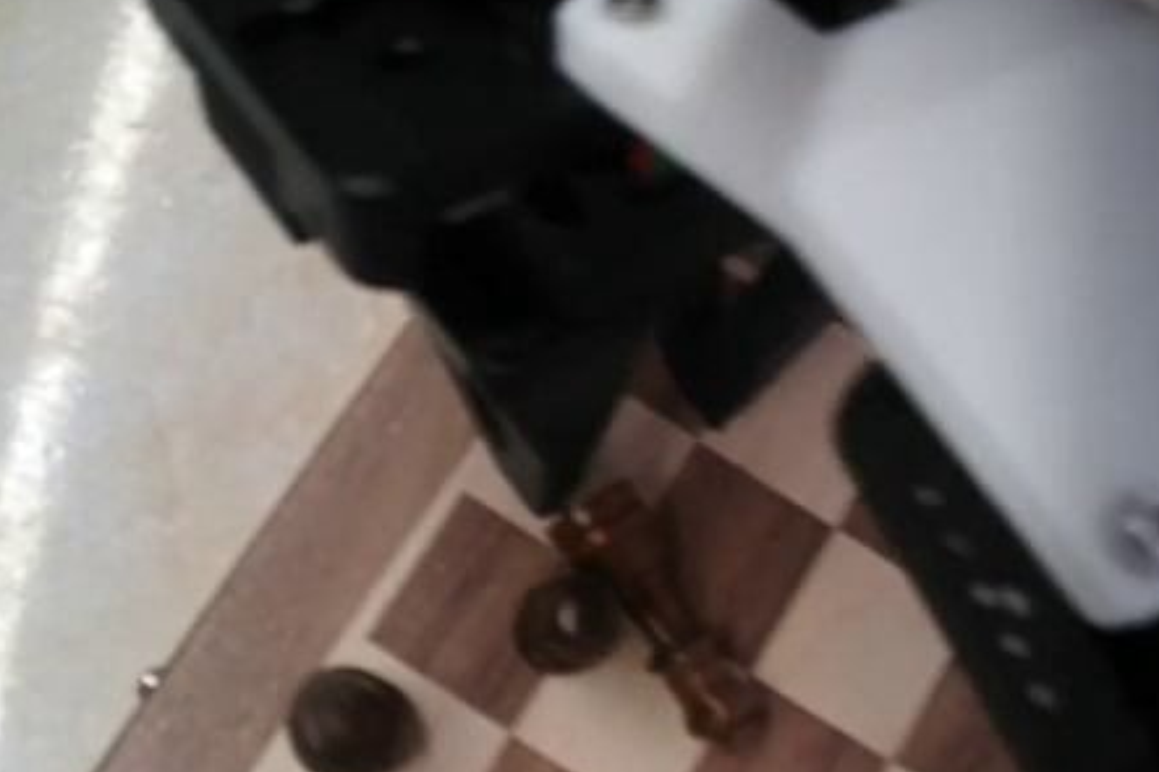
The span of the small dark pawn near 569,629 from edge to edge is 18 millimetres.
